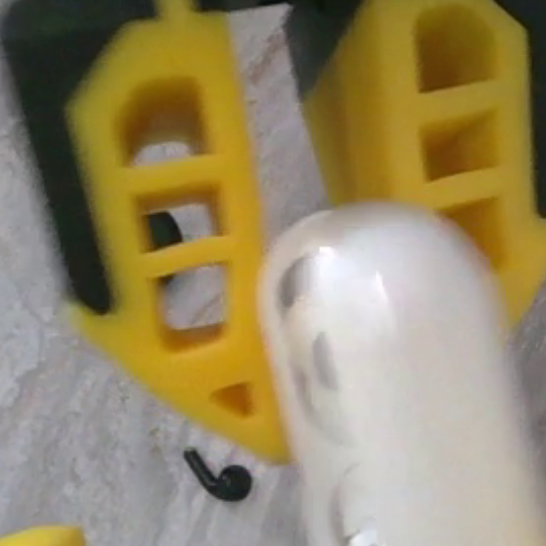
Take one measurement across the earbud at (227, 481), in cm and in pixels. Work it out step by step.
True size ≈ 2.6 cm
Opposite edges: (191, 469), (249, 489)
Size in the image = √((249 - 191)² + (489 - 469)²) = 61 px
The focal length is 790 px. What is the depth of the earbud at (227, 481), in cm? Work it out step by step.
Depth = focal length · true size / size in the image = 790 · 2.6 / 61 = 33.7 cm
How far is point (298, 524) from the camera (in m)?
0.340
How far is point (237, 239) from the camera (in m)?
0.097
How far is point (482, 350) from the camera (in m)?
0.091
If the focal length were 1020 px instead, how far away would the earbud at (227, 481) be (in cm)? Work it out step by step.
Depth = focal length · true size / size in the image = 1020 · 2.6 / 61 = 43.5 cm
